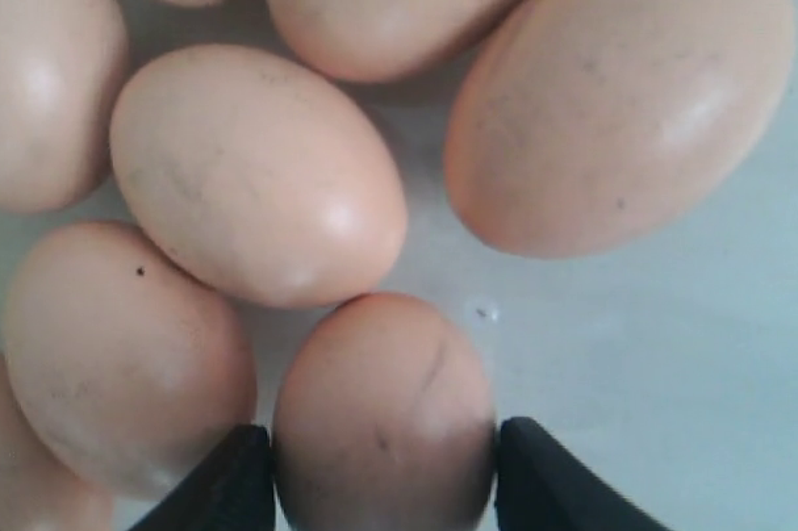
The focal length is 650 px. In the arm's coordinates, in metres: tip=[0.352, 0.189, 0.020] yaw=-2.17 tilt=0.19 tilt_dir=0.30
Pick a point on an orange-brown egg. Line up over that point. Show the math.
Orange-brown egg: pixel (30, 519)
Where the gripper would land: (383, 472)
Error right in the picture ~ -0.071 m
Error up in the picture ~ -0.017 m
Picture right, in the arm's axes = (cos(yaw), sin(yaw)) = (cos(-2.17), sin(-2.17)) = (-0.564, -0.826)
Picture up, in the arm's axes = (-sin(yaw), cos(yaw)) = (0.826, -0.564)
Move = error right * picture right + error up * picture up = -0.071 * (-0.564, -0.826) + (-0.017) * (0.826, -0.564) = (0.026, 0.068) m
New position = tip + move = (0.352, 0.189) + (0.026, 0.068) = (0.378, 0.257) m
Length of the move = sqrt(0.026**2 + 0.068**2) = 0.073 m
Lined up before the move (within 0.02 m)? 0.073 >= 0.02, so no
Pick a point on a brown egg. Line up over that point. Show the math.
Brown egg: pixel (384, 426)
Where the gripper would land: (383, 472)
Error right in the picture ~ 0.001 m
Error up in the picture ~ 0.016 m
Picture right, in the arm's axes = (cos(yaw), sin(yaw)) = (cos(-2.17), sin(-2.17)) = (-0.564, -0.826)
Picture up, in the arm's axes = (-sin(yaw), cos(yaw)) = (0.826, -0.564)
Move = error right * picture right + error up * picture up = 0.001 * (-0.564, -0.826) + 0.016 * (0.826, -0.564) = (0.013, -0.010) m
New position = tip + move = (0.352, 0.189) + (0.013, -0.010) = (0.365, 0.179) m
Length of the move = sqrt(0.013**2 + (-0.010)**2) = 0.016 m
Lined up before the move (within 0.02 m)? 0.016 < 0.02, so yes
